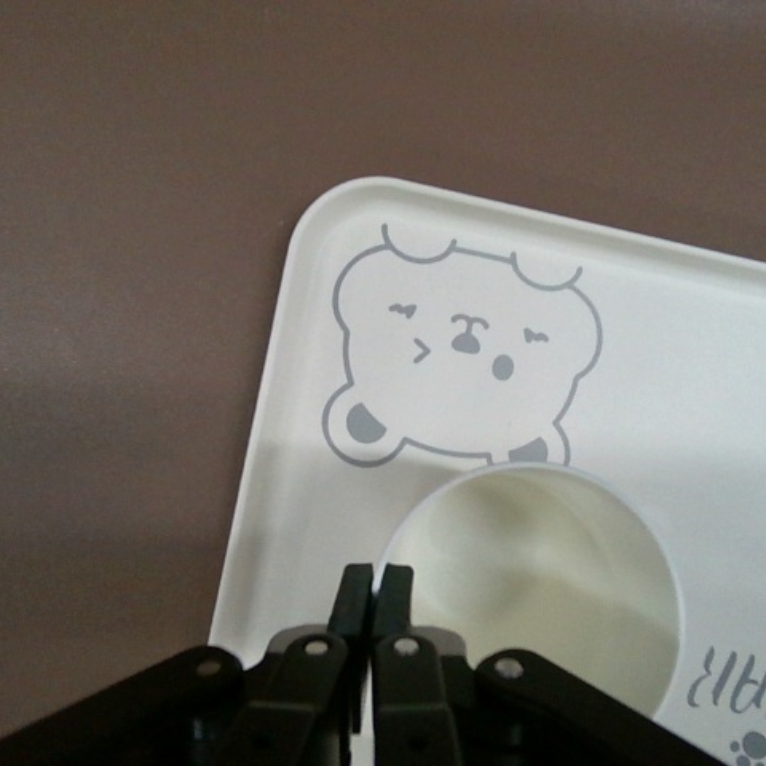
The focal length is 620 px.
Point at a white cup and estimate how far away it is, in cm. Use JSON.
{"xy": [529, 557], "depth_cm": 22.2}
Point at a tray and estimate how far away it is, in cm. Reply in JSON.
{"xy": [458, 334], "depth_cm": 23.3}
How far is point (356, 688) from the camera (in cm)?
13.0
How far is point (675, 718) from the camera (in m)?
0.234
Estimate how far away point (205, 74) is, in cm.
23.2
